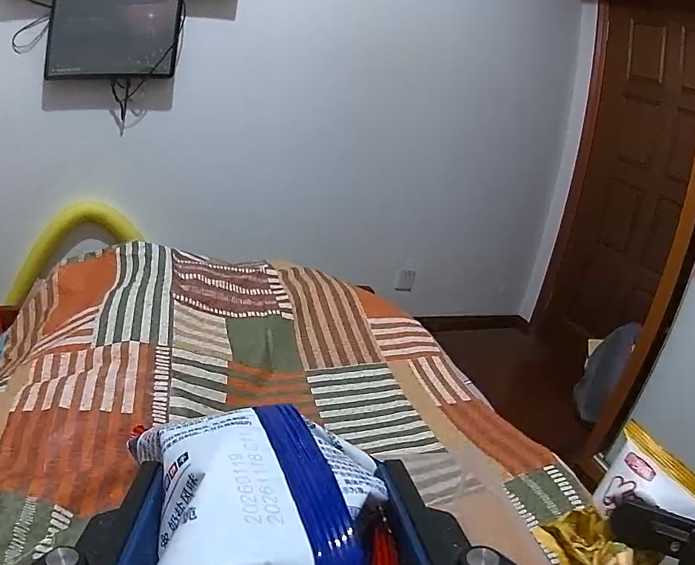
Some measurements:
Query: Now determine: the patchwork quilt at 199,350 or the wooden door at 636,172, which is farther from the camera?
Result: The wooden door
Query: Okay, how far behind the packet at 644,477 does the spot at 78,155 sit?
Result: 1.039 m
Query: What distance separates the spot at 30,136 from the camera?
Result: 1.104 m
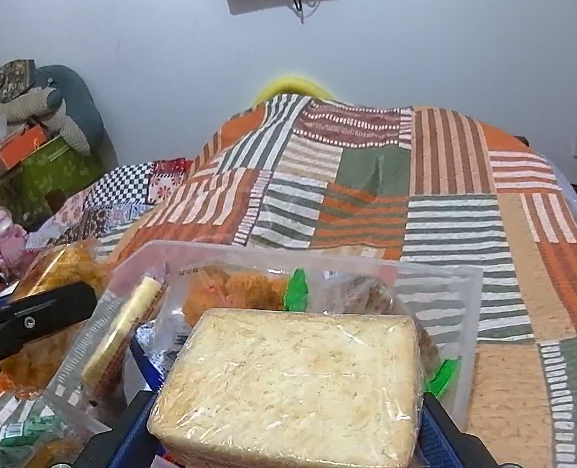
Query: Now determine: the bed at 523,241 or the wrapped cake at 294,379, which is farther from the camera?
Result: The bed
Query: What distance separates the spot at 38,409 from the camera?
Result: 0.236 m
